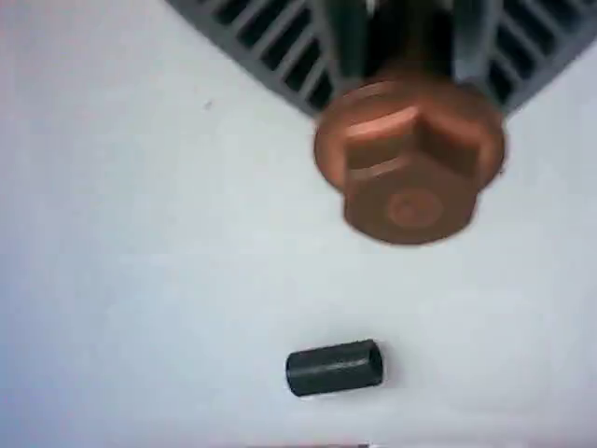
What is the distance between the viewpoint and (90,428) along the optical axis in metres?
0.263

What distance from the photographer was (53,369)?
266mm

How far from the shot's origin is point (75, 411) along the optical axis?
263mm

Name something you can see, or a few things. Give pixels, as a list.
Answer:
- copper bolt (410, 163)

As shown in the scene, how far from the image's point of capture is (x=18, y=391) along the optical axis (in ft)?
0.845
